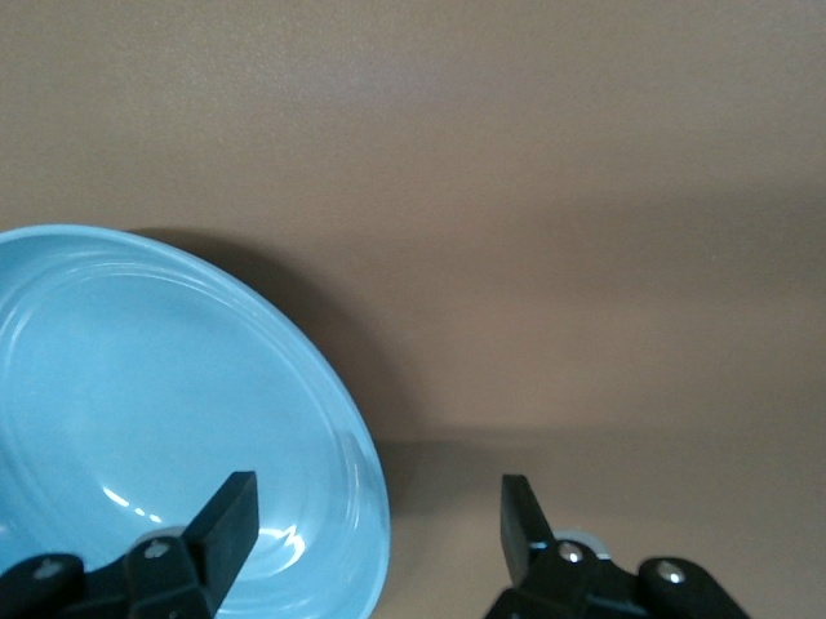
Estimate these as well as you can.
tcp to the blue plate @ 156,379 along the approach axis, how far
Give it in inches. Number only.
1.4
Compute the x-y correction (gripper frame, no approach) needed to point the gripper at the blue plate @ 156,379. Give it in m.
left: 0.090; up: 0.029
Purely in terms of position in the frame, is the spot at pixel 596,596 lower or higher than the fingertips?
lower
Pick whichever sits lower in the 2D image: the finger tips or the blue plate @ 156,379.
the finger tips
